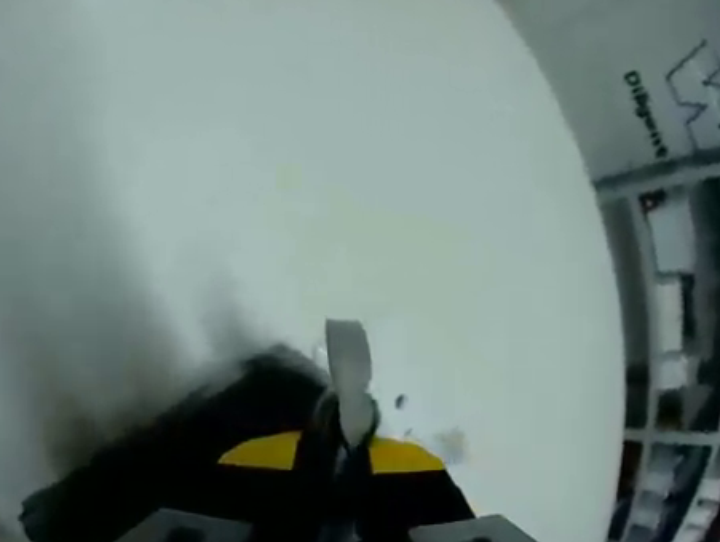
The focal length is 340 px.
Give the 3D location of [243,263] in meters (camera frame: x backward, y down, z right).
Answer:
(-0.161, -0.004, -0.058)

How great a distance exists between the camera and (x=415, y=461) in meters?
0.087

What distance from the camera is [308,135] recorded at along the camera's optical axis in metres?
0.192

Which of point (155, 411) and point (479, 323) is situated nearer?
point (155, 411)

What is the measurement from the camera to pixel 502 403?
0.880 ft

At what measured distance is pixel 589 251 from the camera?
45.0 cm

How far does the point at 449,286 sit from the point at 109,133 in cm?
23.7

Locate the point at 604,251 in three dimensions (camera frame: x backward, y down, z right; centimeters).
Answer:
(-50.8, -3.8, 45.5)

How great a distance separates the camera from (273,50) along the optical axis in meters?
0.186

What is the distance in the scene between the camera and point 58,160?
0.362ft

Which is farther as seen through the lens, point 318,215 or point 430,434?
point 430,434

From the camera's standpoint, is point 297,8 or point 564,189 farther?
point 564,189

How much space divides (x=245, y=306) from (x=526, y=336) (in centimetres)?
26.3

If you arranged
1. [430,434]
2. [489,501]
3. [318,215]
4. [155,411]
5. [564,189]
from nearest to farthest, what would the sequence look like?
[155,411], [318,215], [430,434], [489,501], [564,189]

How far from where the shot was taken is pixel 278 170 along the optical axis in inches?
7.01

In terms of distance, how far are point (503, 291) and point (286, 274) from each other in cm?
19.9

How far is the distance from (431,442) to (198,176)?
0.739 feet

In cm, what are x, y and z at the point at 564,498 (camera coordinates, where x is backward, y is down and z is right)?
(-37.0, 34.6, 33.4)

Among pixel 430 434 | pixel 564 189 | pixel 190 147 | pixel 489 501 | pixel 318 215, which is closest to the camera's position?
pixel 190 147

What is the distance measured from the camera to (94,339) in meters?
0.116

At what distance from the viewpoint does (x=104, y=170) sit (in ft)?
0.411

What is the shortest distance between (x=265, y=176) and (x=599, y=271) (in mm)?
554

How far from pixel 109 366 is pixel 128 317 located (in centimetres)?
2.5
